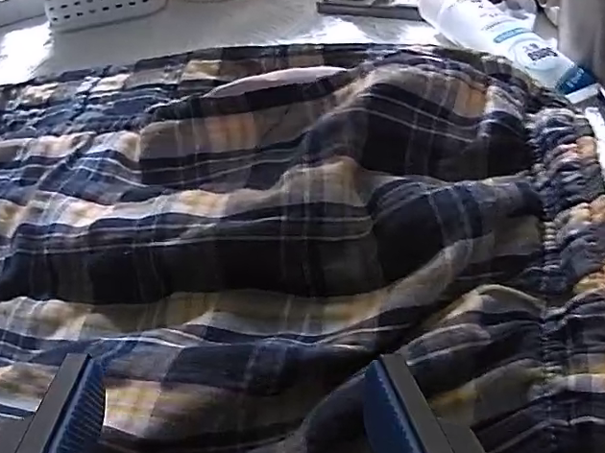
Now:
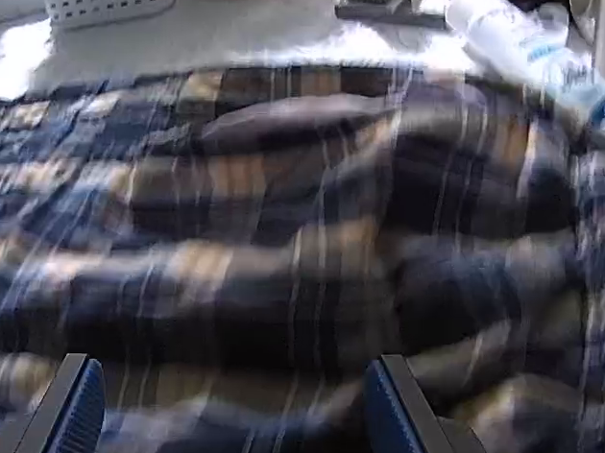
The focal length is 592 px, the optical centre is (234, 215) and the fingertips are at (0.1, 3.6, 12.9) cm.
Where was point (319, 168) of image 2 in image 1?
[304, 121]
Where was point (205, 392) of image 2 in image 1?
[210, 310]
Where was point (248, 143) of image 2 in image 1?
[240, 102]
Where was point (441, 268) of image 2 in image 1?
[412, 194]
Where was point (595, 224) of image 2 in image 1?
[550, 161]
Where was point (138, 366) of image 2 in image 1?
[152, 297]
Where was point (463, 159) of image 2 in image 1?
[430, 109]
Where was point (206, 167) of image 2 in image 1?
[205, 125]
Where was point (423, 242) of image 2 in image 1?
[396, 179]
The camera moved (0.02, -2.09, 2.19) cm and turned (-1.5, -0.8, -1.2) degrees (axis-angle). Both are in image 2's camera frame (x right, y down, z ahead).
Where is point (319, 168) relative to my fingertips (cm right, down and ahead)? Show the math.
In image 1: (304, 121)
Lens distortion: small
With the camera's turn undone = (304, 121) rotated by (1.5, 0.8, 1.2) degrees = (315, 106)
Shift in y = 106 - 168 = -62 px
Pixels from centre = 106 - 215 = -109 px
Depth = (focal length * move down - pixels from centre * move ahead) / shift = (592 * (-2.09) - (-109) * 2.19) / (-62) = (-1237.28 - (-238.71)) / (-62) = -998.57 / (-62) = 16.1 cm
Right of the camera = (x - centre x) * depth / focal length = (319 - 234) * 16.1 / 592 = 2.3 cm
Down from the camera = (y - centre y) * depth / focal length = (168 - 215) * 16.1 / 592 = -1.3 cm
From the fingertips = (right, down, depth) - fingertips = (2.3, -1.3, 16.1) - (0.1, 3.6, 12.9) = (2.2, -4.9, 3.2) cm
Would the fingertips close on that exact spot? no
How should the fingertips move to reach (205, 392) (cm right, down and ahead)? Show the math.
In image 1: (210, 310)
Lens distortion: small
With the camera's turn undone = (210, 310) rotated by (1.5, 0.8, 1.2) degrees = (217, 294)
Shift in y = 294 - 392 = -98 px
Pixels from centre = 294 - 215 = 79 px
Depth = (focal length * move down - pixels from centre * move ahead) / shift = (592 * (-2.09) - 79 * 2.19) / (-98) = (-1237.28 - 173.01) / (-98) = -1410.29 / (-98) = 14.4 cm
Right of the camera = (x - centre x) * depth / focal length = (205 - 234) * 14.4 / 592 = -0.7 cm
Down from the camera = (y - centre y) * depth / focal length = (392 - 215) * 14.4 / 592 = 4.3 cm
From the fingertips = (right, down, depth) - fingertips = (-0.7, 4.3, 14.4) - (0.1, 3.6, 12.9) = (-0.8, 0.7, 1.5) cm
Would the fingertips close on that exact spot? maybe
